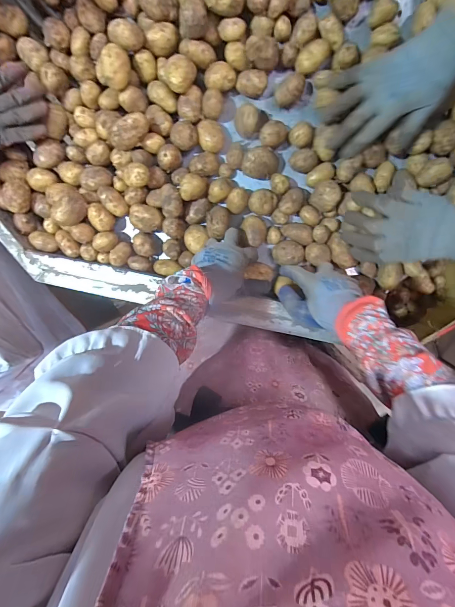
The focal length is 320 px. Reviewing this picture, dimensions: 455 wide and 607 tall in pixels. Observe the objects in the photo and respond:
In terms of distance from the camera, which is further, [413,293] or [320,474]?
[413,293]

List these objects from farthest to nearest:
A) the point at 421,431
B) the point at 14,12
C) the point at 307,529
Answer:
1. the point at 14,12
2. the point at 421,431
3. the point at 307,529

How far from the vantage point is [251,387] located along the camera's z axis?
404 mm

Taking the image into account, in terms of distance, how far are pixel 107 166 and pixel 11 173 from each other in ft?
0.554

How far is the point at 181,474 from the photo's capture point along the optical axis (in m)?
0.207

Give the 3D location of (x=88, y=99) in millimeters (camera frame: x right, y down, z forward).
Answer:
(-223, -326, 504)

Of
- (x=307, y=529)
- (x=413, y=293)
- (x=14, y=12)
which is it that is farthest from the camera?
(x=413, y=293)

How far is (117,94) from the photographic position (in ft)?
1.635

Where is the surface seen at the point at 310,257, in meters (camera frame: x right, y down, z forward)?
(0.138, -0.076, 0.521)

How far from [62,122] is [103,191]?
133mm

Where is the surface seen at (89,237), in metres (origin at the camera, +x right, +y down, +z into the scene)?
(-0.233, -0.111, 0.535)

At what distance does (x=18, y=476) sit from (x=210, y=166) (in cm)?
47.0

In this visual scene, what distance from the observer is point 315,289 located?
0.445m

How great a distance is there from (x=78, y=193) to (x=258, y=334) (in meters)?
0.380

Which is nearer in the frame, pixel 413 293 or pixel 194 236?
pixel 194 236

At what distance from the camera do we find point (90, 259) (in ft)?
1.800

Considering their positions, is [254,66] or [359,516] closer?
[359,516]

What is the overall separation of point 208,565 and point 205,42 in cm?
60.8

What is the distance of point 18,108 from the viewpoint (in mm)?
473

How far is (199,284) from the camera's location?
390mm

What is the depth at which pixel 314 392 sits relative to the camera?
0.405m

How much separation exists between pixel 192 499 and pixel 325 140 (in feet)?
1.651

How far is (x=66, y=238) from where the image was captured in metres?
0.549
